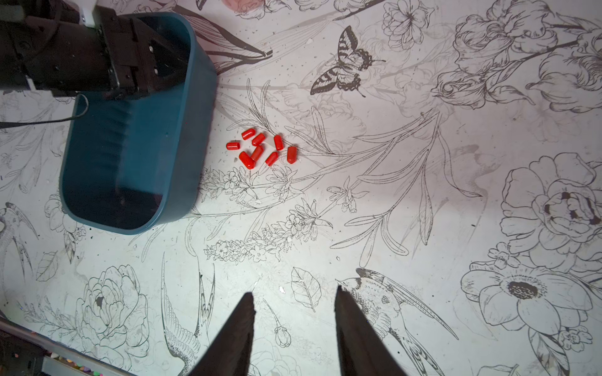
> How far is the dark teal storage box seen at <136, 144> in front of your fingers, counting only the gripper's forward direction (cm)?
25.0 centimeters or so.
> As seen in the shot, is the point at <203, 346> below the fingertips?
Yes.
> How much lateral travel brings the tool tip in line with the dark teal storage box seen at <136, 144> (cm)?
Something like 24.5 centimeters to the left.
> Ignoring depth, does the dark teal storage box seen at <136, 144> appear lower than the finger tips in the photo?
No.
